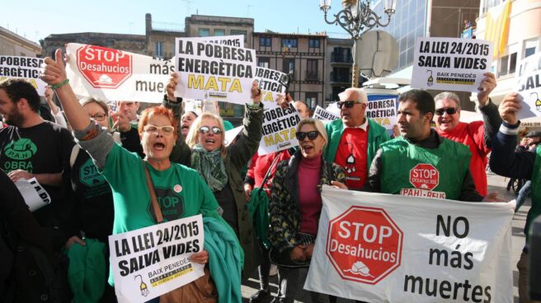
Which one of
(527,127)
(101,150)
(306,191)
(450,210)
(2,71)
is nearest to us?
(101,150)

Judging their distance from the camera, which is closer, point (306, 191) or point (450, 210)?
point (450, 210)

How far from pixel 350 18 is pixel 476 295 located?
780 centimetres

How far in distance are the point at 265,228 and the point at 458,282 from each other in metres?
1.80

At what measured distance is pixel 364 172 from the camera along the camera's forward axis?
3.79m

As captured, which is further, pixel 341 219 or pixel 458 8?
pixel 458 8

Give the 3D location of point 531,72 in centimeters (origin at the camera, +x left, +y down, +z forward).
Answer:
(-213, -65, 294)

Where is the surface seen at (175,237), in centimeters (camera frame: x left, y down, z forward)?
(63, 57, 238)

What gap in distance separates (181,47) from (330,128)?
188 centimetres

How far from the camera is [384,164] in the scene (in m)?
3.00

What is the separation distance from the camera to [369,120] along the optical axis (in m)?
4.04

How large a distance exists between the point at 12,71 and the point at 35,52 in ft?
119

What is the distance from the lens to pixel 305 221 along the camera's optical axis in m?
3.24

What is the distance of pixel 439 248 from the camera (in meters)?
2.71

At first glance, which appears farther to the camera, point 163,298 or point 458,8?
point 458,8

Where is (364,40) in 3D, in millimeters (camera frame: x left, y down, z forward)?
(-2332, -2739, 8898)

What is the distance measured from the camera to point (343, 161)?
12.7ft

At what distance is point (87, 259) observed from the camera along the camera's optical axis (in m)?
2.73

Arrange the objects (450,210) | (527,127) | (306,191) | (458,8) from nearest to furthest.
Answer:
(450,210)
(306,191)
(527,127)
(458,8)

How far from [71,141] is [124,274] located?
55.8 inches

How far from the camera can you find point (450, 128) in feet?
12.7

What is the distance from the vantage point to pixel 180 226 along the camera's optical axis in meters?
2.39

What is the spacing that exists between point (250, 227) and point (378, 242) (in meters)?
1.14
